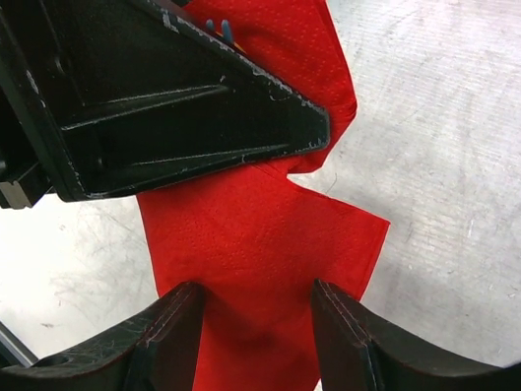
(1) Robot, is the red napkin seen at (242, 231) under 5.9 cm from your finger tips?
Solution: Yes.
